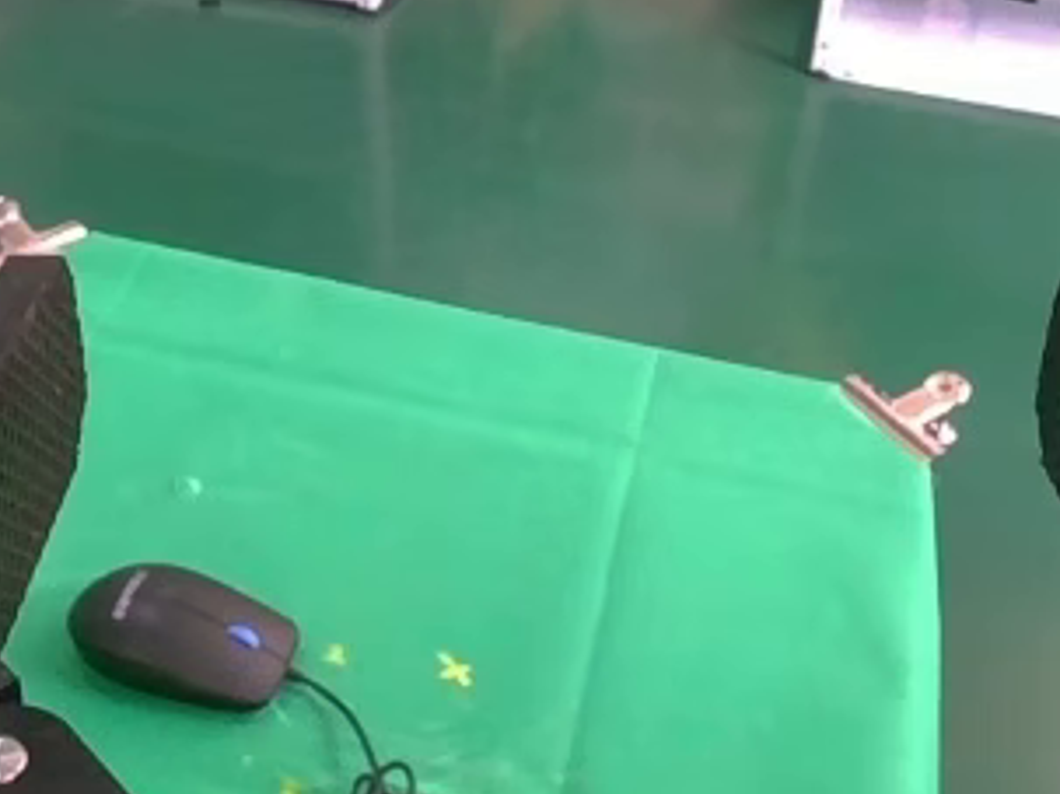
1. Suppose the left side of the image were blacked out. Would the mouse be hidden?
yes
2. Would you be wrong to say the mouse is in neither the centre nor the left of the picture?
yes
